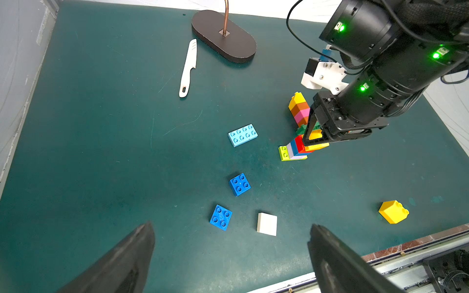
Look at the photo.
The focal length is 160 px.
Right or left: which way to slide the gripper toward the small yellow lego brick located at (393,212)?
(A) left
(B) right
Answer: (B) right
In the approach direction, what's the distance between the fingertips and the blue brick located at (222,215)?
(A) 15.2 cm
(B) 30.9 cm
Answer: (A) 15.2 cm
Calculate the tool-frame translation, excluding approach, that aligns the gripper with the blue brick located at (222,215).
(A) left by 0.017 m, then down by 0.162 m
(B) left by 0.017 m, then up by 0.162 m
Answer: (A) left by 0.017 m, then down by 0.162 m
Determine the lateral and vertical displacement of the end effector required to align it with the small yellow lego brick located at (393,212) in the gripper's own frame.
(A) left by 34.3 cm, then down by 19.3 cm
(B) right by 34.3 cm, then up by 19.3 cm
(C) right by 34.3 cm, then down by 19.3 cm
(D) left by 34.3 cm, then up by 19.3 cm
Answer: (C) right by 34.3 cm, then down by 19.3 cm
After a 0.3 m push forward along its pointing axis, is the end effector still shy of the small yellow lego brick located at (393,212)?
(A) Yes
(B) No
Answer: (B) No
